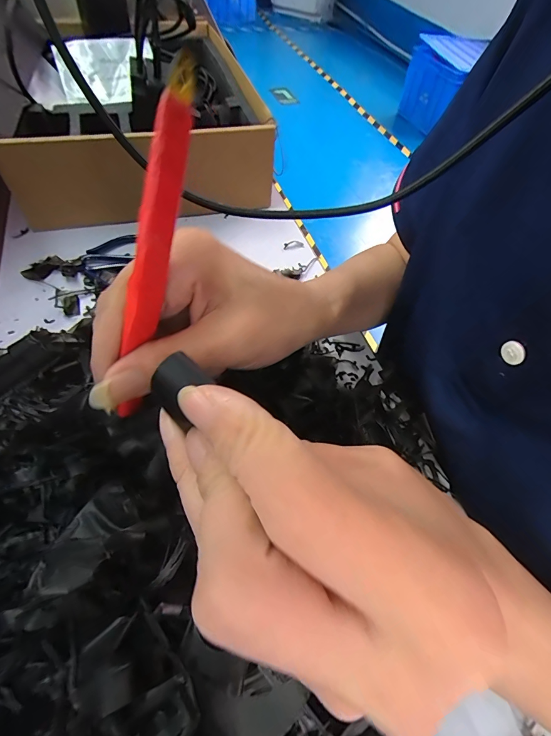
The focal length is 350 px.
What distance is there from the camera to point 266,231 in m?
0.48

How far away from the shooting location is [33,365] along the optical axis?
231 mm

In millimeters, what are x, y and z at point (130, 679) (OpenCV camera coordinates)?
(-48, 103, 116)

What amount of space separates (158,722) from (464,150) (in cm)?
26.5

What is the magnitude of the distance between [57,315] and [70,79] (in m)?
0.35

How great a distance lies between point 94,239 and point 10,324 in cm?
13.1

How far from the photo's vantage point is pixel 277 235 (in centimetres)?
50.0

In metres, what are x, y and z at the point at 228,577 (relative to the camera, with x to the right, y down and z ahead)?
(-0.009, 0.040, 0.067)

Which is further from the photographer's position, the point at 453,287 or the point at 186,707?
the point at 453,287

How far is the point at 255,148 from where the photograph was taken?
1.147 feet

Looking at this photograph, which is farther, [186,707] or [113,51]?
[113,51]

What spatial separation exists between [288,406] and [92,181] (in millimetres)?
345

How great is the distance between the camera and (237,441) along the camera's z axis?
0.260 ft

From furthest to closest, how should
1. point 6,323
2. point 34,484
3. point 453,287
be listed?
point 6,323 → point 453,287 → point 34,484

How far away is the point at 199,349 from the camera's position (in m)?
0.14

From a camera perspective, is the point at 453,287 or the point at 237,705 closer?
the point at 237,705

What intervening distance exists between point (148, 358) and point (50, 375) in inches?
5.34

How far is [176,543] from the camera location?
0.477 ft

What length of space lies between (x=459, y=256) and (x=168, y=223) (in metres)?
0.17

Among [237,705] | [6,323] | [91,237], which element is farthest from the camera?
[91,237]

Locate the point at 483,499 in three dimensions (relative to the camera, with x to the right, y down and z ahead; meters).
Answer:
(0.124, 0.079, 0.210)

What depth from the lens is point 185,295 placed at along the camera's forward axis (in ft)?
0.47

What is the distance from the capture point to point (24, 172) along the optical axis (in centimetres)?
32.8
